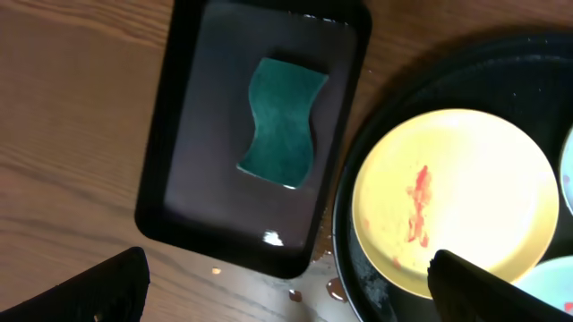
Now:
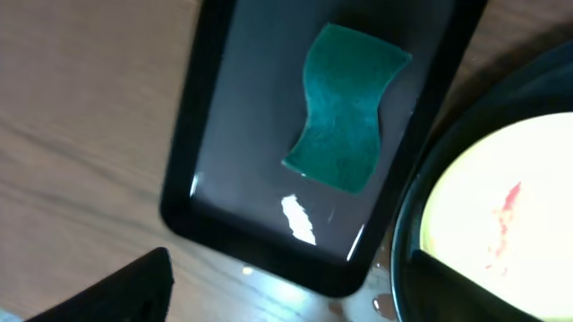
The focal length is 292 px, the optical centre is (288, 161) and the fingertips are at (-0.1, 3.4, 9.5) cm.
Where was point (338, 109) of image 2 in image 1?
[276, 121]
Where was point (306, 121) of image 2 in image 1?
[254, 132]
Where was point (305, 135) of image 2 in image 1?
[254, 144]
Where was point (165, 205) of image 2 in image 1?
[138, 213]
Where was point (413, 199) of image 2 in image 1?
[343, 189]
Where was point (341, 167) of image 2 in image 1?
[283, 167]
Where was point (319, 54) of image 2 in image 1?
[259, 80]
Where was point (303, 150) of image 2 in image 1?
[252, 156]
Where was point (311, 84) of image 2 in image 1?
[255, 103]
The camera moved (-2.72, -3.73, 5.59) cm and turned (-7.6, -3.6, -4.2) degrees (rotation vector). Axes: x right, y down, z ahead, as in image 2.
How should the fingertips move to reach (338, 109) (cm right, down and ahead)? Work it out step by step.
Match in image 1: (276, 121)
Lens distortion: small
Without the rotation = (276, 121) rotated by (7.6, 3.6, 4.2) degrees = (299, 80)
Parallax in x = 299 − 338 = -39 px
Pixels from centre = 299 − 288 = 11 px
Depth = (focal length × move right − pixels from centre × move ahead) ÷ parallax = (292 × (-2.72) − 11 × 5.59) ÷ (-39) = (-794.24 − 61.49) ÷ (-39) = -855.73 ÷ (-39) = 21.9 cm
Right of the camera = (x − centre x) × depth ÷ focal length = (338 − 288) × 21.9 ÷ 292 = 3.8 cm
Down from the camera = (y − centre y) × depth ÷ focal length = (109 − 161) × 21.9 ÷ 292 = -3.9 cm
Offset = (right, down, depth) − fingertips = (3.8, -3.9, 21.9) − (-0.1, 3.4, 9.5) = (3.9, -7.3, 12.4) cm
Between the fingers? no
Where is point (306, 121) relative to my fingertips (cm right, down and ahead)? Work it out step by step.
Match in image 1: (254, 132)
Lens distortion: small
Without the rotation = (254, 132) rotated by (7.6, 3.6, 4.2) degrees = (276, 91)
Parallax in x = 276 − 306 = -30 px
Pixels from centre = 276 − 288 = -12 px
Depth = (focal length × move right − pixels from centre × move ahead) ÷ parallax = (292 × (-2.72) − (-12) × 5.59) ÷ (-30) = (-794.24 − (-67.08)) ÷ (-30) = -727.16 ÷ (-30) = 24.2 cm
Right of the camera = (x − centre x) × depth ÷ focal length = (306 − 288) × 24.2 ÷ 292 = 1.5 cm
Down from the camera = (y − centre y) × depth ÷ focal length = (121 − 161) × 24.2 ÷ 292 = -3.3 cm
Offset = (right, down, depth) − fingertips = (1.5, -3.3, 24.2) − (-0.1, 3.4, 9.5) = (1.6, -6.7, 14.7) cm
Between the fingers? no
